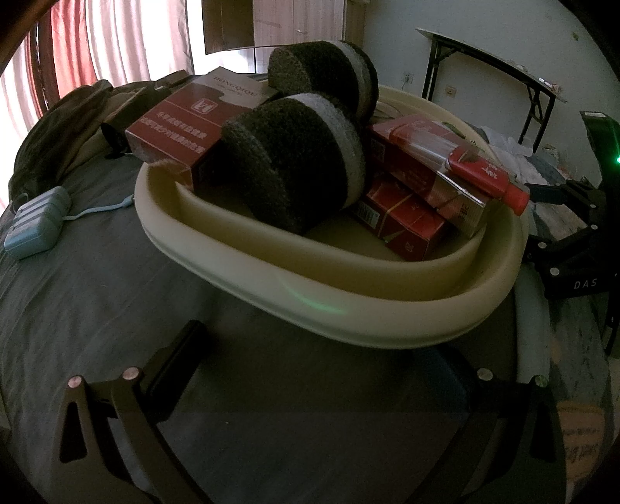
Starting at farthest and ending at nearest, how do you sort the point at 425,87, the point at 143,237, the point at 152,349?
1. the point at 425,87
2. the point at 143,237
3. the point at 152,349

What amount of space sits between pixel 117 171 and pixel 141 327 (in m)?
0.21

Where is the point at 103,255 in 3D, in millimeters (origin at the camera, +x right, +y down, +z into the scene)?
(-152, 2, 128)

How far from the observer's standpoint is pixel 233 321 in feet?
0.36

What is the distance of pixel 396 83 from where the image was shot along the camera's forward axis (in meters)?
1.52

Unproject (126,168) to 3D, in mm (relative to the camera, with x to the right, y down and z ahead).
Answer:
(-205, -95, 198)

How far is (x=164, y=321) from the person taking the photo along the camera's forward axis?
0.11m

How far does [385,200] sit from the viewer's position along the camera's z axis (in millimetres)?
108

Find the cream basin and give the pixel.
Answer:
(348, 310)

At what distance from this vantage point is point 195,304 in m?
0.11

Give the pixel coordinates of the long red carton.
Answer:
(182, 123)

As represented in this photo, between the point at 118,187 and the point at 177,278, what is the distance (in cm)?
15.3

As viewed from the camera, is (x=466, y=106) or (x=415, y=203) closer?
(x=415, y=203)

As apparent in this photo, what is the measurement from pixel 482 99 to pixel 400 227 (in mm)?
2133

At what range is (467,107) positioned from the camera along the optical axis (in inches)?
52.77

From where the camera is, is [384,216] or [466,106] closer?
[384,216]

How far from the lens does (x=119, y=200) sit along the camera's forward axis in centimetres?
16.6

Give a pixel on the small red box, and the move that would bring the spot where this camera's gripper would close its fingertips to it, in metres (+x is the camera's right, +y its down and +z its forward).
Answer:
(402, 220), offset (0.044, -0.049, -0.029)

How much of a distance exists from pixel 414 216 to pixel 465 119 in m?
2.14

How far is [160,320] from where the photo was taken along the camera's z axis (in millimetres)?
106
